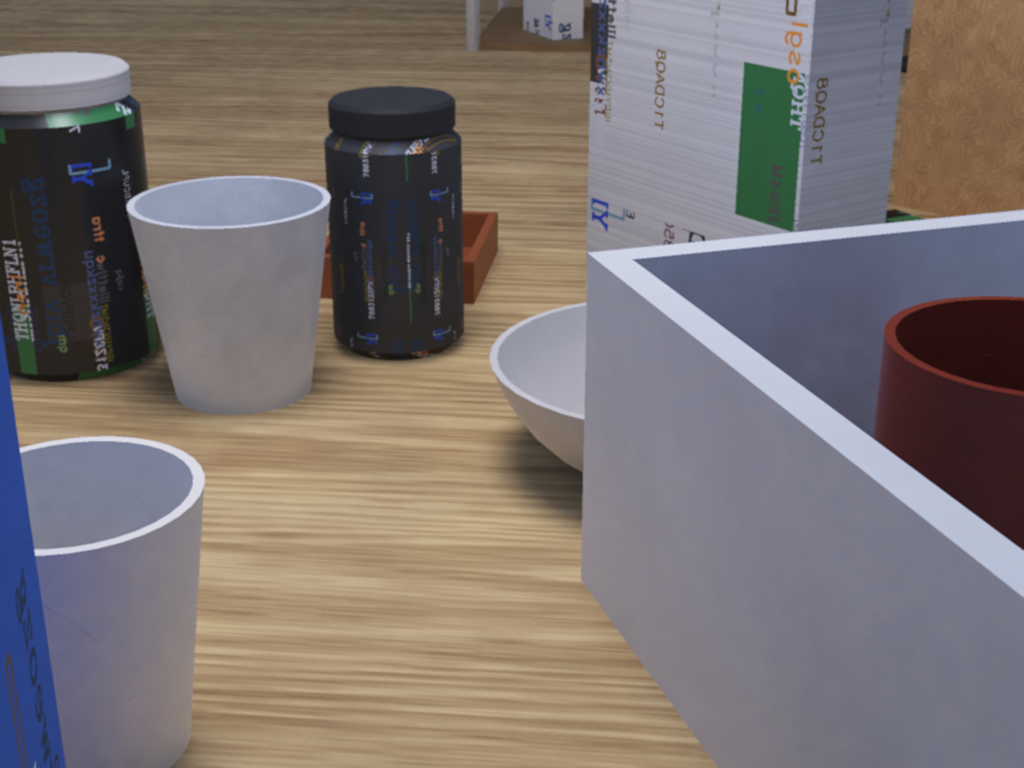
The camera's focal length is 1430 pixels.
> How far away does the cup seen at [235, 286] sit from the point where this was shot?
I'd say 60.5 cm.
> For the jar seen at [395, 221] and the spot at [150, 721], which is farther from the camera?
The jar seen at [395, 221], it's more distant.
> Estimate the real-world distance between the jar seen at [395, 221] and the cup seen at [235, 286].
Approximately 9.4 cm.
> nearer the camera? the spot at [780, 734] or the spot at [25, 682]
The spot at [25, 682] sits closer.
> How far are the spot at [285, 223] and the spot at [780, 734] from each other?
About 32.9 cm.
